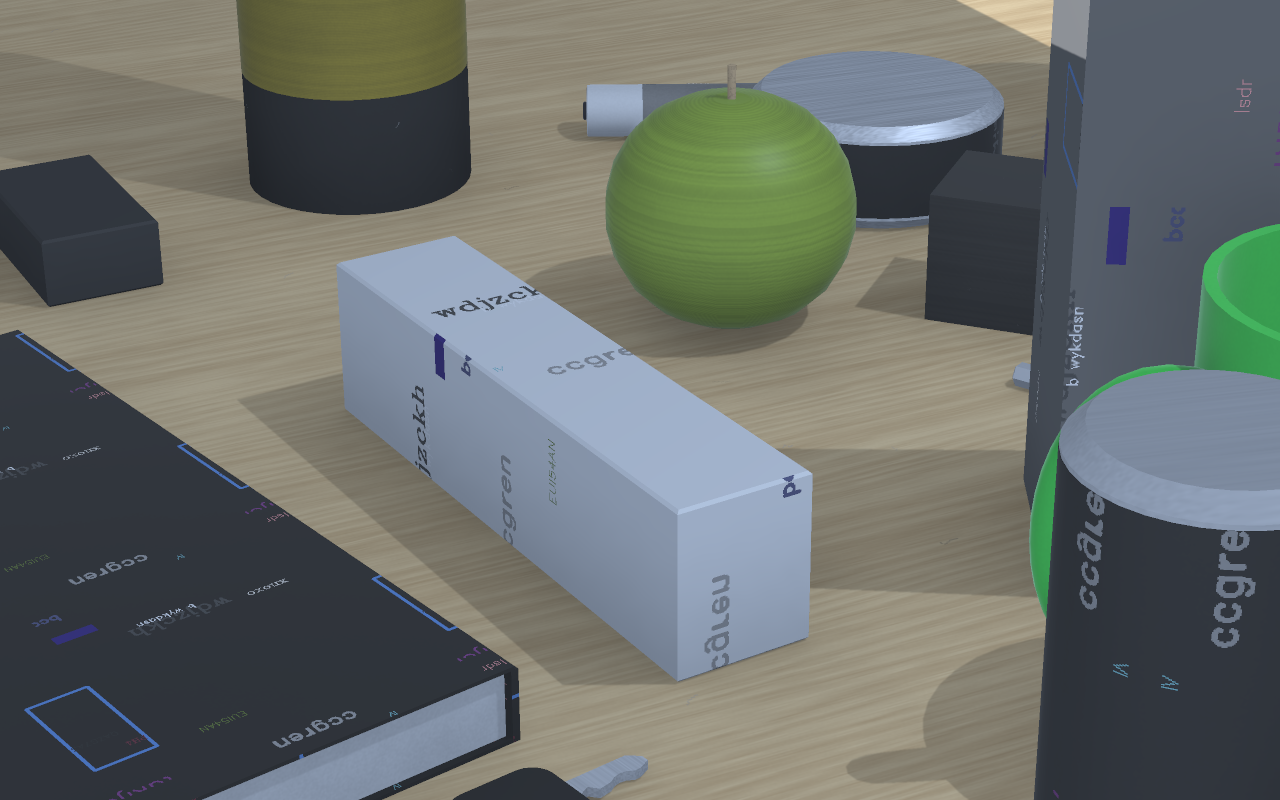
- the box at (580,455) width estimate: 2 in.
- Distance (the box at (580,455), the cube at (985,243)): 8 in.
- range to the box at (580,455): 25 in.
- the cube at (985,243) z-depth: 31 in.
